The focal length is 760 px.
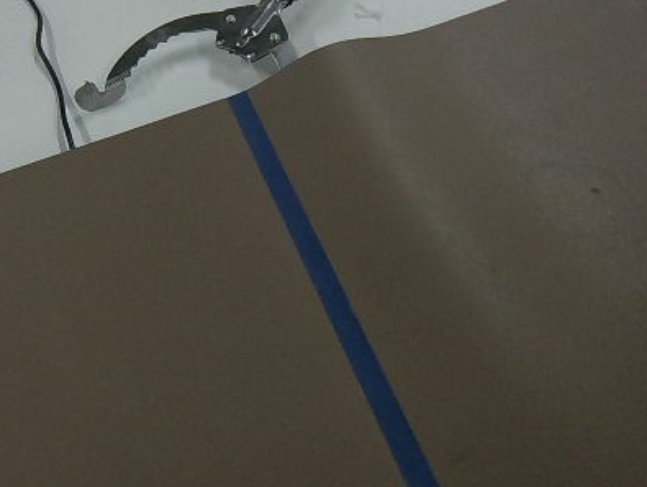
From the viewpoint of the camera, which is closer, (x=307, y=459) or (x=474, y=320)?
(x=307, y=459)

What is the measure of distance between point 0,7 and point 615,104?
0.448 metres

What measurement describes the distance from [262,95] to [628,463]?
21.8 centimetres

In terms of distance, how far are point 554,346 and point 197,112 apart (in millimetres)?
191

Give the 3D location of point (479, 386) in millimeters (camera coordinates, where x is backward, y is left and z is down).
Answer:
(-291, -57, 53)

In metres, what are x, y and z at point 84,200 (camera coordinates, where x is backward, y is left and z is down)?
(-0.339, 0.109, -0.019)

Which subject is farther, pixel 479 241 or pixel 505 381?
pixel 479 241

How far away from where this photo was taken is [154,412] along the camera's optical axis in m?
0.289

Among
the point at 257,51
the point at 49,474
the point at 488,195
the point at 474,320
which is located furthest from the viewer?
the point at 257,51

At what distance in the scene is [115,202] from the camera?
0.338 m

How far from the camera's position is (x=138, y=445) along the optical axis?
0.283 metres

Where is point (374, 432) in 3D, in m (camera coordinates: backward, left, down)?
(-0.284, -0.018, 0.069)

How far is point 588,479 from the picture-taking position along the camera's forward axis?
0.897 ft

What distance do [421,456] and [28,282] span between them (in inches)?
6.94

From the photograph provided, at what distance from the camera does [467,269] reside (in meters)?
0.316

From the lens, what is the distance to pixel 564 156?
1.126ft

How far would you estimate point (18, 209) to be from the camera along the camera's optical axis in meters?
0.338

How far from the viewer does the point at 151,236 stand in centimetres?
32.9

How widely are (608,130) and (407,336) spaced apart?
13.7 cm

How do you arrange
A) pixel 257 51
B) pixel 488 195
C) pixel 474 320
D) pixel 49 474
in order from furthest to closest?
pixel 257 51 → pixel 488 195 → pixel 474 320 → pixel 49 474

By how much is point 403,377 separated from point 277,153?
0.390 feet

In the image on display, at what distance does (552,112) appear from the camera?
0.356 metres

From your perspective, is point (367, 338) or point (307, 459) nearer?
point (307, 459)
